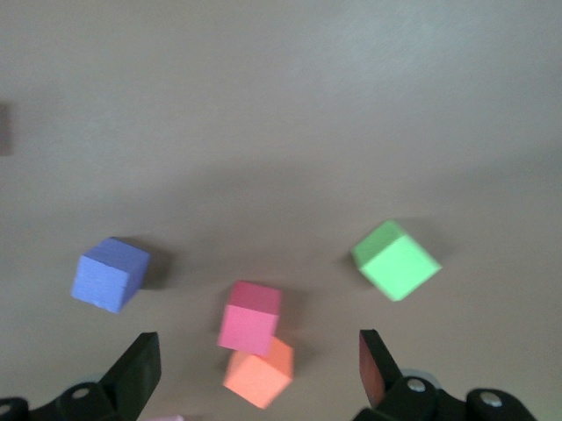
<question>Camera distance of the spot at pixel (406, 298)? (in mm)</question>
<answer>Approximately 446 millimetres.</answer>
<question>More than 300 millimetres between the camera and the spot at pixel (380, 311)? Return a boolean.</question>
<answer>True</answer>
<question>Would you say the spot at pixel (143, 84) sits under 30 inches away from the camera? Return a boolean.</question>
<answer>True</answer>
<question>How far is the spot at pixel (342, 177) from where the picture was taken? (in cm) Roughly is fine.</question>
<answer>Approximately 40 centimetres.</answer>
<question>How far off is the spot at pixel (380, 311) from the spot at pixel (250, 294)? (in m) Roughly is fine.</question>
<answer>Approximately 0.18 metres.</answer>
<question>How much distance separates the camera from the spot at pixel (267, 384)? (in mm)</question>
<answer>Approximately 419 millimetres.</answer>
